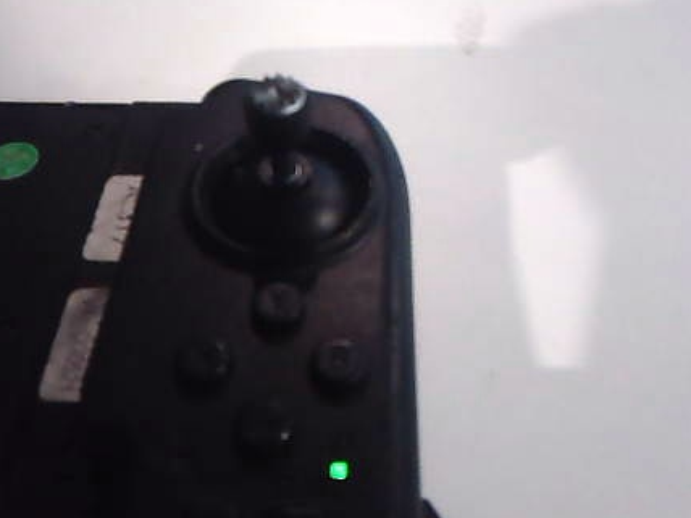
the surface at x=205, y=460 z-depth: 0.08 m
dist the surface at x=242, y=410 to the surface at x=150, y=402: 0.01 m
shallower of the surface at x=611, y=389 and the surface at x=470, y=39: the surface at x=611, y=389
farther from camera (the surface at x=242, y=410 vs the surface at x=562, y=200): the surface at x=562, y=200
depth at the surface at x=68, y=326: 0.11 m
